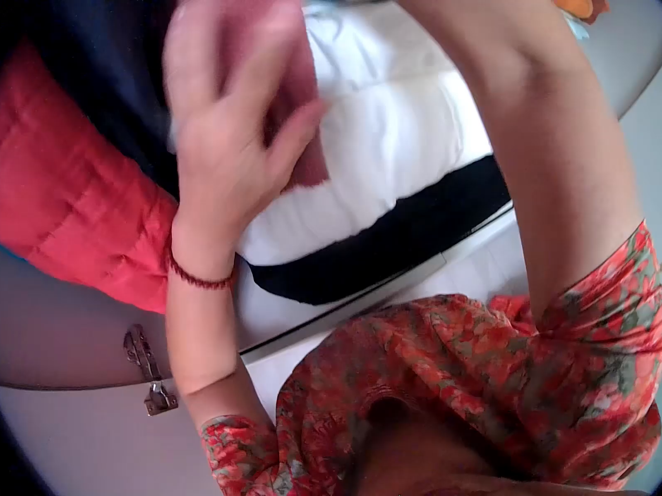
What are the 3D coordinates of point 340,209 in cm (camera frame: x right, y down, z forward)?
(1.0, -4.0, 26.0)

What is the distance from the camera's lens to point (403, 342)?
218mm

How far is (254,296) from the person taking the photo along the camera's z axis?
0.34 m

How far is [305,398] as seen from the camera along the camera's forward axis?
23.8 centimetres

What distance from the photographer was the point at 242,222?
0.16 m

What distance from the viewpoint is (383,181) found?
25.7 centimetres

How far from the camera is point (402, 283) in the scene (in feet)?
1.25

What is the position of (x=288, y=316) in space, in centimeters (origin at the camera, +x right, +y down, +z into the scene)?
(-5.8, 9.3, 33.6)

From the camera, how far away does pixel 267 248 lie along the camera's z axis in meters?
0.28

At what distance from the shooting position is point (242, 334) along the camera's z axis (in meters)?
0.35

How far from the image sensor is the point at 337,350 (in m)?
0.29

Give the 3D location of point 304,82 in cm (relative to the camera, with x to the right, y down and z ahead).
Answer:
(-2.0, -11.2, 14.6)
